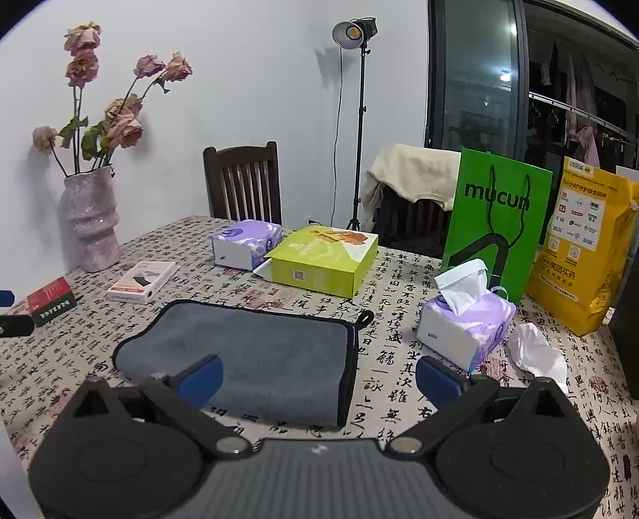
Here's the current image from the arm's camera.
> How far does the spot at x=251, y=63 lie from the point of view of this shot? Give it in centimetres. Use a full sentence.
Looking through the camera, the spot at x=251, y=63 is about 95.4 cm away.
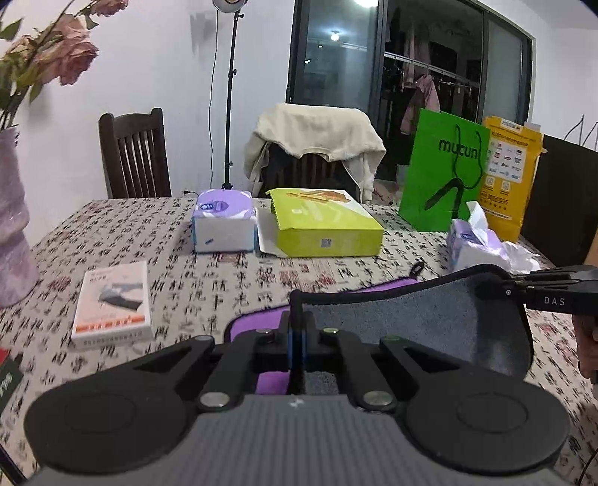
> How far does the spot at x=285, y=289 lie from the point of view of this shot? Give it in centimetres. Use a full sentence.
Looking through the camera, the spot at x=285, y=289 is about 36.3 cm away.
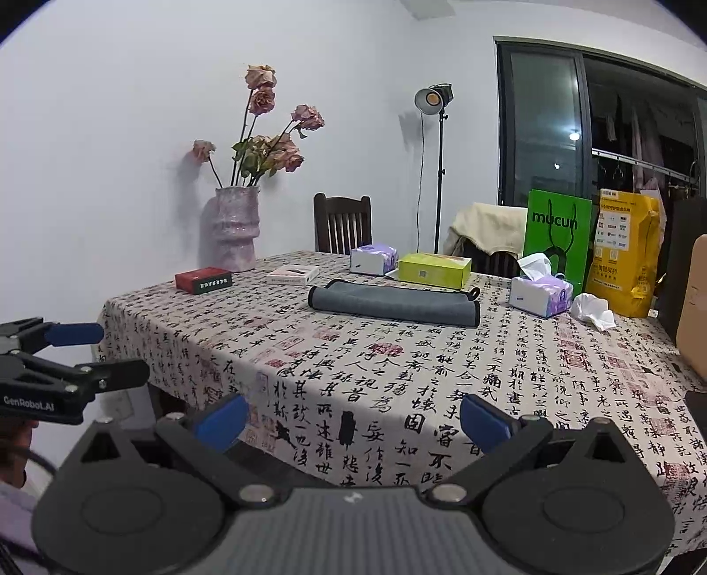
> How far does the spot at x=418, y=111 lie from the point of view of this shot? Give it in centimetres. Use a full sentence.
Looking through the camera, the spot at x=418, y=111 is about 192.0 cm away.
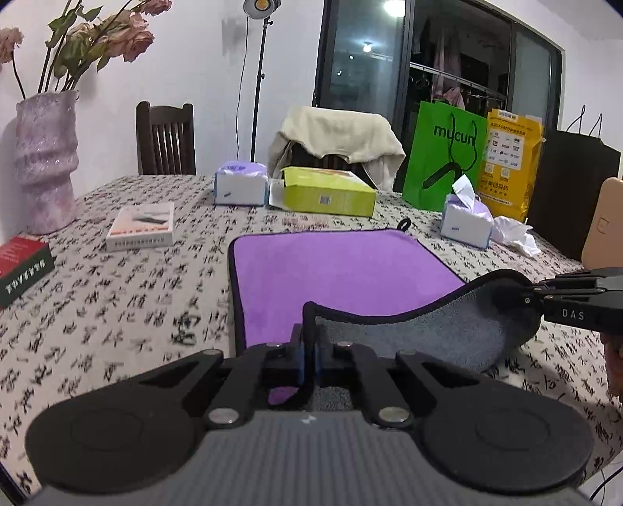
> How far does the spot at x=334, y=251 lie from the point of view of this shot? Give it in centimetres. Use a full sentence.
Looking through the camera, the spot at x=334, y=251 is about 38.1 cm away.
